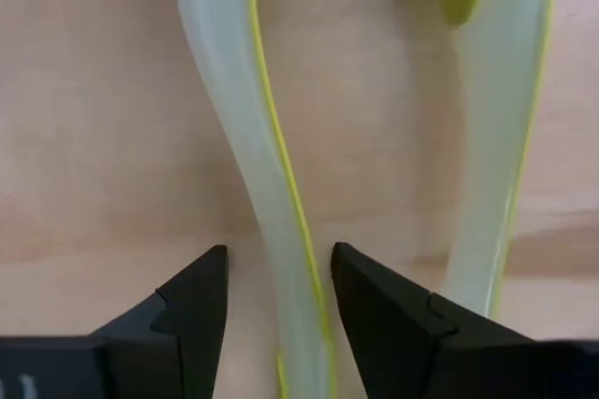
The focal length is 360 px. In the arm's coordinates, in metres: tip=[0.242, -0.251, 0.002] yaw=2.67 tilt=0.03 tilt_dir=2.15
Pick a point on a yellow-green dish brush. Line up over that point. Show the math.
Yellow-green dish brush: at (268, 188)
Going straight down, the gripper lands at: (287, 263)
Error right in the image ≈ -0.006 m
Error up in the image ≈ 0.024 m
Image right, in the arm's axes = (cos(yaw), sin(yaw)) = (cos(2.67), sin(2.67)) = (-0.891, 0.454)
Image up, in the arm's axes = (-sin(yaw), cos(yaw)) = (-0.454, -0.891)
Move = error right * image right + error up * image up = -0.006 * (-0.891, 0.454) + 0.024 * (-0.454, -0.891) = (-0.006, -0.024) m
Goal = tip + move = (0.242, -0.251) + (-0.006, -0.024) = (0.236, -0.275) m
Distance to move = sqrt((-0.006)^2 + (-0.024)^2) = 0.025 m
Already lined up (within 0.02 m)? 0.025 >= 0.02, so no
